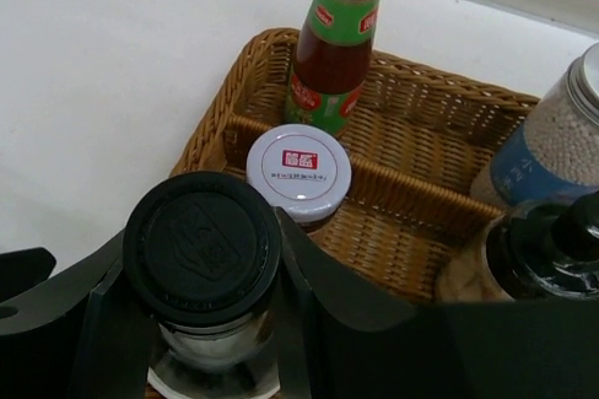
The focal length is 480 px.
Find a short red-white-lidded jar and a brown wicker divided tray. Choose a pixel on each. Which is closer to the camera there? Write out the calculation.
Short red-white-lidded jar: pixel (297, 165), depth ~ 28.2 cm
Brown wicker divided tray: pixel (426, 125), depth ~ 40.4 cm
Comparison: 28.2 < 40.4
Closer: short red-white-lidded jar
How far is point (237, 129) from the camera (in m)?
0.36
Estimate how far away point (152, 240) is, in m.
0.10
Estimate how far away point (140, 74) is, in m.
0.46
